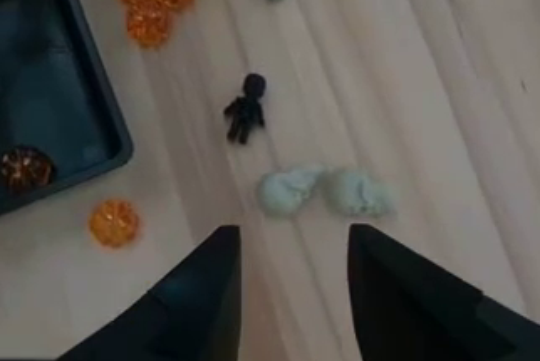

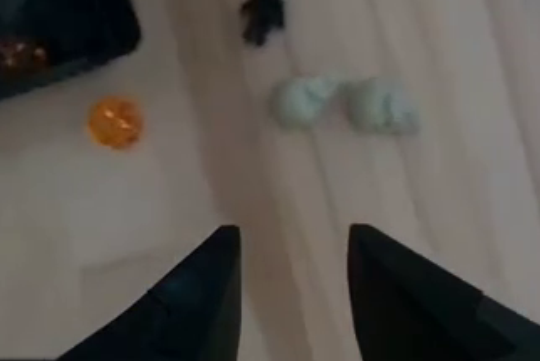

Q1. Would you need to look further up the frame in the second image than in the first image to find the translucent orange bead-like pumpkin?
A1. Yes

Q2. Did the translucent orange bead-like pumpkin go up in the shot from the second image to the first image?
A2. No

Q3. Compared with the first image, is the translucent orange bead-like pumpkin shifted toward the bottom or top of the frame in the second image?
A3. Top

